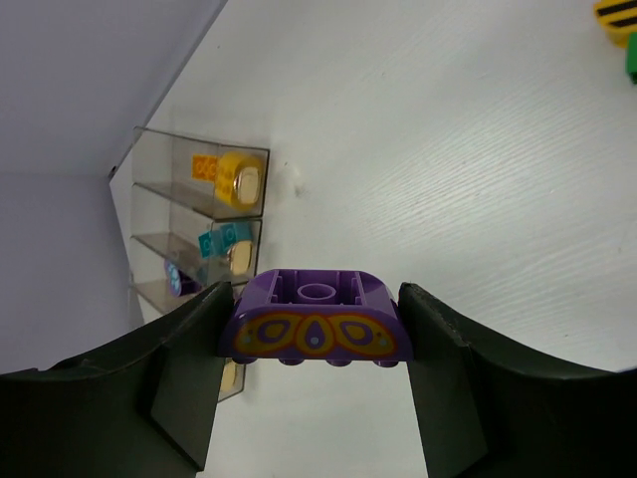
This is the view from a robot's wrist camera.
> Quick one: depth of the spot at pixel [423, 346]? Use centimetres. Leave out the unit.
11.2
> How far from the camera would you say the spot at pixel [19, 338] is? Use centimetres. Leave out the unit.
62.2
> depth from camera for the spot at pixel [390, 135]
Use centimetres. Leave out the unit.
32.6
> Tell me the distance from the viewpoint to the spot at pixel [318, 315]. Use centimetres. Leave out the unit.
12.0
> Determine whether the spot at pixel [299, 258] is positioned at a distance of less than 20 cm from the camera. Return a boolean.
False
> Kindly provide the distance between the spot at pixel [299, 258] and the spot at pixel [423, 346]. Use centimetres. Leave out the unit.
30.8
